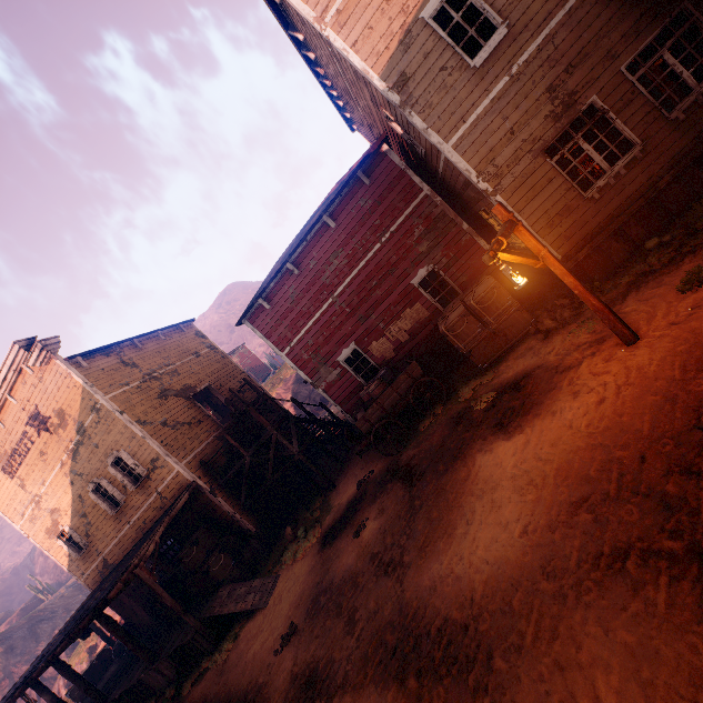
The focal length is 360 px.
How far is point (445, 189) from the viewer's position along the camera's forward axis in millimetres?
12533

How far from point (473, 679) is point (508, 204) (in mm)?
8838

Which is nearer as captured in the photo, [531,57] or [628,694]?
[628,694]

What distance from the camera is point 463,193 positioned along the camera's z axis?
10.8 m

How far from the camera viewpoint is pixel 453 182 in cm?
1057

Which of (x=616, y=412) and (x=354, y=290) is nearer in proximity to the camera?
(x=616, y=412)

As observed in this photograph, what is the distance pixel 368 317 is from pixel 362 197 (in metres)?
4.06

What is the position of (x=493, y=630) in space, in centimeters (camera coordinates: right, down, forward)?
(173, 340, 432)

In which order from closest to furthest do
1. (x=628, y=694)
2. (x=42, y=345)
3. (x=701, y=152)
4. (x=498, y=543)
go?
(x=628, y=694), (x=498, y=543), (x=701, y=152), (x=42, y=345)

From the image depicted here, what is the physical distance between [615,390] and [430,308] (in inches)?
285

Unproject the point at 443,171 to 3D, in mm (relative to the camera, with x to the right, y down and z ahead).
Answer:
(2692, -5252, 10398)

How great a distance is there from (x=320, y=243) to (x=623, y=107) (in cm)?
864

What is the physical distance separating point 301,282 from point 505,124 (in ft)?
25.6

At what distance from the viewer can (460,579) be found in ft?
17.5

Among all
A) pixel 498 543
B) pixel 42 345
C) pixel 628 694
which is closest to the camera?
pixel 628 694

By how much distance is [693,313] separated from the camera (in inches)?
220

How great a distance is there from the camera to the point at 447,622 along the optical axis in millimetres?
4948

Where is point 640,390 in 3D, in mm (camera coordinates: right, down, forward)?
(4303, 582, 5303)

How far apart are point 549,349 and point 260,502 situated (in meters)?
13.1

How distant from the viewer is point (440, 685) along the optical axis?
4.34m

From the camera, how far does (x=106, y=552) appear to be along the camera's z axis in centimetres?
1654

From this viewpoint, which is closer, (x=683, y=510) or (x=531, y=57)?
(x=683, y=510)

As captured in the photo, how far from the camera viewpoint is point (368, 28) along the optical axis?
26.7 ft
